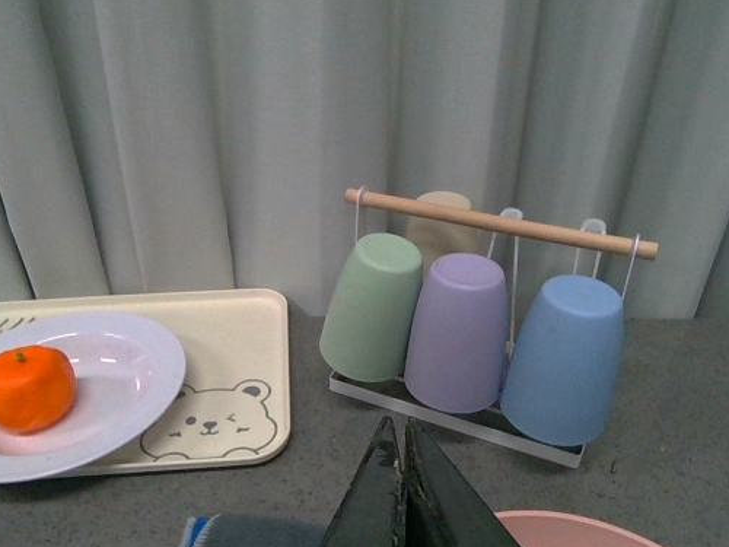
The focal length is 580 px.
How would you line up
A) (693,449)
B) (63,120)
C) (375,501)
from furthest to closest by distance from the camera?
1. (63,120)
2. (693,449)
3. (375,501)

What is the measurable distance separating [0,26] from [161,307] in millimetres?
316

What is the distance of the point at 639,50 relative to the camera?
546 mm

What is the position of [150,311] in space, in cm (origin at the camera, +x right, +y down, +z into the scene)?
(-24.8, 4.4, 66.0)

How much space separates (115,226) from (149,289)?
8.3cm

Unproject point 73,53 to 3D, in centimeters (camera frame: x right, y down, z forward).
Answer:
(-27.6, -20.9, 54.3)

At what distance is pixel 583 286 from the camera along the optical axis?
403mm

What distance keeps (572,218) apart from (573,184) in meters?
0.036

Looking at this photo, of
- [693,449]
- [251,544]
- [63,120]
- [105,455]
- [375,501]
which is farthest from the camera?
[63,120]

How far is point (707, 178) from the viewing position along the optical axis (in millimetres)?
608

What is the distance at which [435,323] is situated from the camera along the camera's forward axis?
422 mm

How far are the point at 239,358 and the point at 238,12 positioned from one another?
12.99 inches

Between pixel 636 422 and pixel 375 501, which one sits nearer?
pixel 375 501

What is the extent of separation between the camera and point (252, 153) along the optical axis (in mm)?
602

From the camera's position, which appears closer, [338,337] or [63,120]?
[338,337]

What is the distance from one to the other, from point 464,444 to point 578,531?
0.631 ft

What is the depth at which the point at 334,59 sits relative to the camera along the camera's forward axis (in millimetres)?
541

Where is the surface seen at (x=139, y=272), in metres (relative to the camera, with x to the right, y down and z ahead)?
(-0.260, -0.002, 0.658)

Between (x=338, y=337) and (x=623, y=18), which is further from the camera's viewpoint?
(x=623, y=18)

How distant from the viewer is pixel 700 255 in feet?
2.123

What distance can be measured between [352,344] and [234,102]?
0.925ft

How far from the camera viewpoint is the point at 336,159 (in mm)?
587

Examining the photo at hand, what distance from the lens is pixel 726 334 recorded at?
66.1cm
